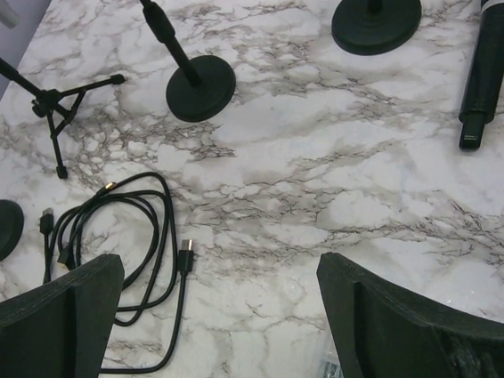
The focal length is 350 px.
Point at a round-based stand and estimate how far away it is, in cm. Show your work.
Pixel: (369, 27)
Endpoints: (332, 27), (417, 27)
Apparent size = 417 − 332 = 85 px
Real size ≈ 10.4 cm
Depth = focal length × real size / apparent size = 350 × 10.4 / 85 = 42.8 cm
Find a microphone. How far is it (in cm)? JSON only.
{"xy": [1, 15], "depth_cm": 48.9}
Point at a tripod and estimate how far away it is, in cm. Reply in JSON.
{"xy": [46, 102], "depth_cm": 54.5}
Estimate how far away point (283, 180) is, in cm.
43.6
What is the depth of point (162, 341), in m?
0.425
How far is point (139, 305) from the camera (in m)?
0.434
